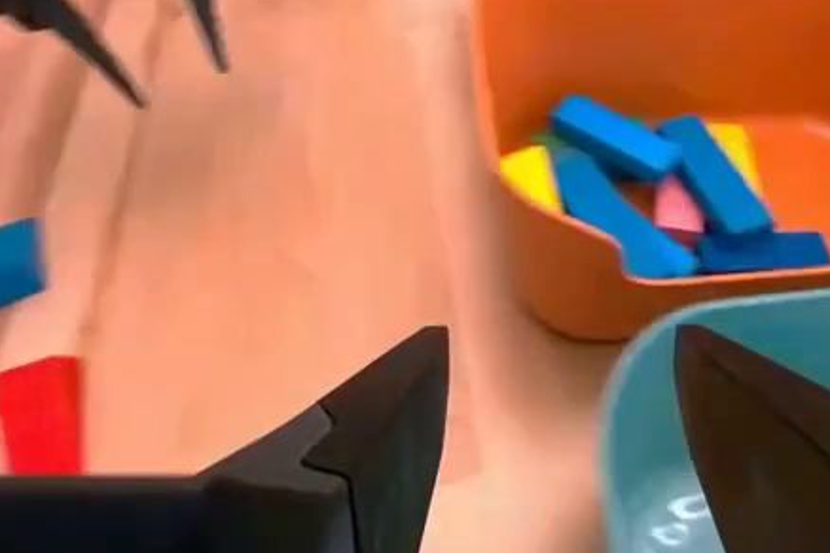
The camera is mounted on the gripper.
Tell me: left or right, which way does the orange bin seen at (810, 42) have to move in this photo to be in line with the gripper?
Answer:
left
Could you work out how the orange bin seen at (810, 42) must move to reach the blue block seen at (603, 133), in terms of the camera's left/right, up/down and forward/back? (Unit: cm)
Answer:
left: 12.7, down: 5.8 and back: 1.5
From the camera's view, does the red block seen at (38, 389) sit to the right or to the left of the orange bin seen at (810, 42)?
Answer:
left
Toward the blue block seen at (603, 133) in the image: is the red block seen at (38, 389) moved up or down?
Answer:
up
